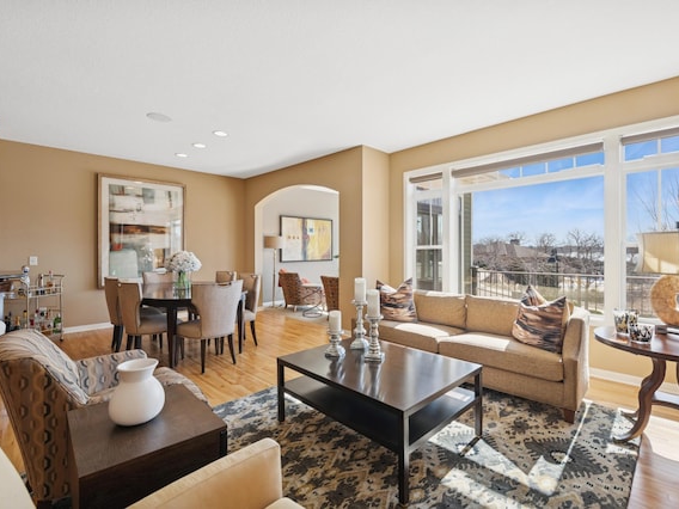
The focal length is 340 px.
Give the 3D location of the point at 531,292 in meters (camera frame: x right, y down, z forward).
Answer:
(1.80, 0.35, 3.13)

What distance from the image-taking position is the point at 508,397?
289cm

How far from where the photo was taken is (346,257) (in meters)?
5.01

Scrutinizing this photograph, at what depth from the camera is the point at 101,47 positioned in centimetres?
262

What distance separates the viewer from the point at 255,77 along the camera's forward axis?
9.88ft

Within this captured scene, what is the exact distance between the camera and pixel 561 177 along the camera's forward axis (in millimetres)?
3652

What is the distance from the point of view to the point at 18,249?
4998 millimetres

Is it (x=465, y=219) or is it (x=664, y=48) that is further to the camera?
(x=465, y=219)

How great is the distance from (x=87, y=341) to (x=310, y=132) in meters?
4.18

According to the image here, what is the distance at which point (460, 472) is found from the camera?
75.7 inches

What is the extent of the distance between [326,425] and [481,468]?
3.44 ft

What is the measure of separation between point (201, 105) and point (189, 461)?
3.36 metres

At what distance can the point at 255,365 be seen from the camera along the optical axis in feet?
12.6

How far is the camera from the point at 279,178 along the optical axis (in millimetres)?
6379

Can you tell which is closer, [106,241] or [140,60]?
[140,60]

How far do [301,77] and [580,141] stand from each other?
2.87m

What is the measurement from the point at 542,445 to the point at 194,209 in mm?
6304

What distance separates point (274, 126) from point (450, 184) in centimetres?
239

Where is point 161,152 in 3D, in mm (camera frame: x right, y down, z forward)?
(-2678, -1551, 5352)

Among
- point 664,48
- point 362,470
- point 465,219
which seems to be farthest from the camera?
point 465,219

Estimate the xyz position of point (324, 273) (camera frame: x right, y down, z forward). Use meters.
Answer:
(-0.37, 0.49, 9.09)

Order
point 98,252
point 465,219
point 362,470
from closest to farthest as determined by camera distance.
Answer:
point 362,470
point 465,219
point 98,252
